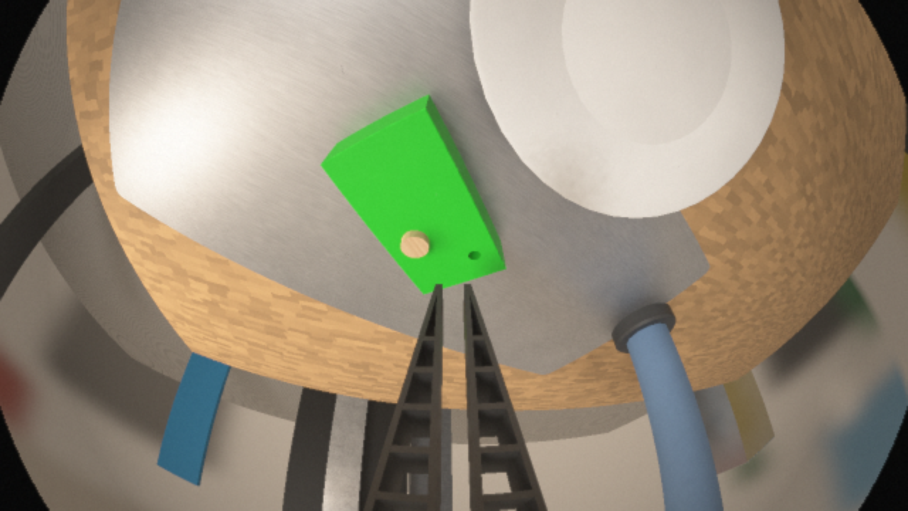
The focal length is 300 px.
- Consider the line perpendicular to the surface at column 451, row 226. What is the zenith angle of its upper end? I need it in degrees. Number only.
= 0
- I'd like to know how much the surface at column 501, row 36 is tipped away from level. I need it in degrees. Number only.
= 21
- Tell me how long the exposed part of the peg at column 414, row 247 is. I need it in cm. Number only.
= 0.6
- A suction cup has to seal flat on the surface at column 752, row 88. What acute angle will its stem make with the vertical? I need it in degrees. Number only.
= 21
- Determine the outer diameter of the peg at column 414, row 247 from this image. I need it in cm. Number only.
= 1.7
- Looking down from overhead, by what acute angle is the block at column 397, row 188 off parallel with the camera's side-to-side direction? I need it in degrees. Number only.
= 66
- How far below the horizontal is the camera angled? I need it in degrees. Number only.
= 46
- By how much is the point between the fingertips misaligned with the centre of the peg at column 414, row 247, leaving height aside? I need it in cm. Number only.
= 3.4
